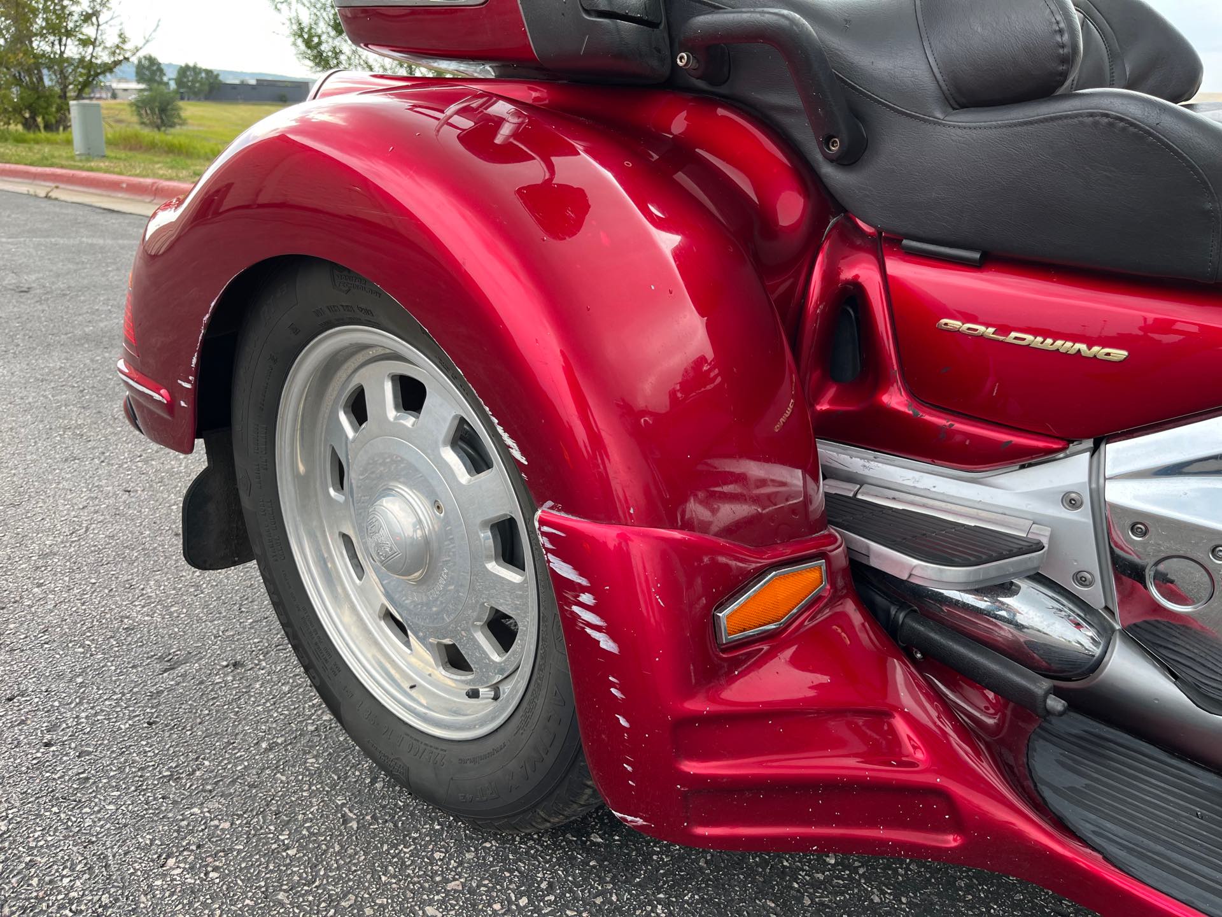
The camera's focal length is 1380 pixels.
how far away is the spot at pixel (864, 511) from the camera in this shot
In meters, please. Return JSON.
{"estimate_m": 1.204}
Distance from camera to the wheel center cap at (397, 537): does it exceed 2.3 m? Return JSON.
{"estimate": false}
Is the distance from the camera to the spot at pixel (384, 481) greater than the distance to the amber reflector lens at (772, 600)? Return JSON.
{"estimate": true}
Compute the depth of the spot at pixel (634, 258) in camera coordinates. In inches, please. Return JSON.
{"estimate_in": 43.6}
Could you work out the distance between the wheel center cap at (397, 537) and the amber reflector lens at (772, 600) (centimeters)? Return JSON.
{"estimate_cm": 41.0}
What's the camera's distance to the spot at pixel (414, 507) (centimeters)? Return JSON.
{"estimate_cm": 133.7}
